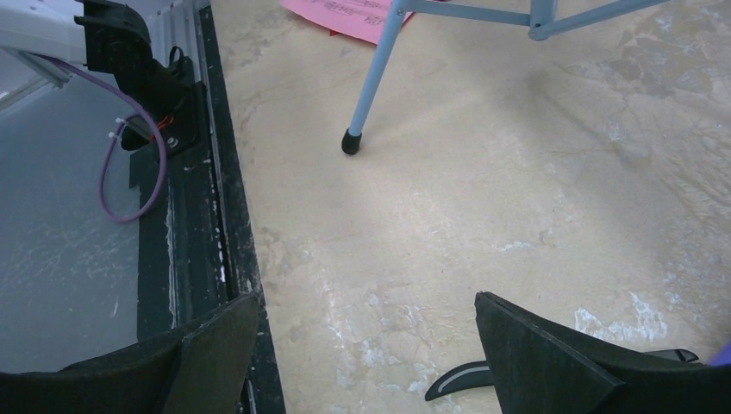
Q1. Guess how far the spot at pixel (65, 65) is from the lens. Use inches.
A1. About 16.8 inches.

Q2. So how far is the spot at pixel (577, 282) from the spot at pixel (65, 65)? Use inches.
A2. About 22.6 inches.

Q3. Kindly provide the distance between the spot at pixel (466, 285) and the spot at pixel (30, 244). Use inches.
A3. About 24.1 inches.

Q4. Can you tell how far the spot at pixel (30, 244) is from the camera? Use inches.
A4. About 20.9 inches.

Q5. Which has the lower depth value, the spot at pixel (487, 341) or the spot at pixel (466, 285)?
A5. The spot at pixel (487, 341).

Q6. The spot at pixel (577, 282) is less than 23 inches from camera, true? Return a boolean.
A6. True

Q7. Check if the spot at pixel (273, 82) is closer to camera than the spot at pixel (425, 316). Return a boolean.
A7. False

